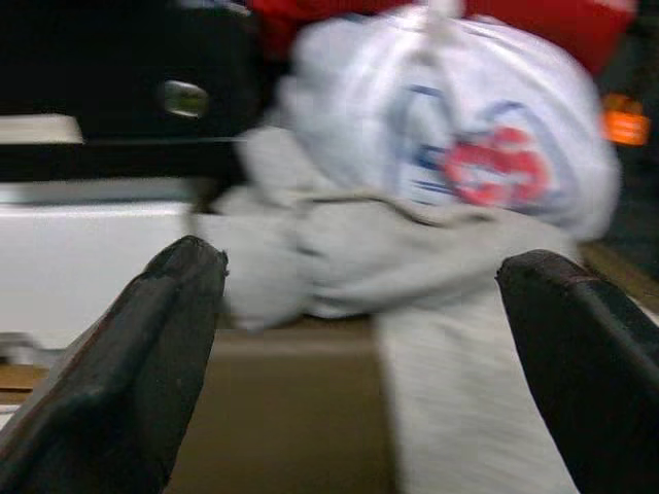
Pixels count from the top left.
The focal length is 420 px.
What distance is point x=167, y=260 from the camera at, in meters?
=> 0.08 meters.
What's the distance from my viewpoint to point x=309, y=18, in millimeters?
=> 421 millimeters.
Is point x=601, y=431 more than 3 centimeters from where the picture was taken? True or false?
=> True.
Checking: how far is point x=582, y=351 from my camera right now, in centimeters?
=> 7 centimeters.
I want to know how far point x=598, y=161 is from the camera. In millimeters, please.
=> 358 millimeters.
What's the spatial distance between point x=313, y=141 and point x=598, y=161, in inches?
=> 10 inches.
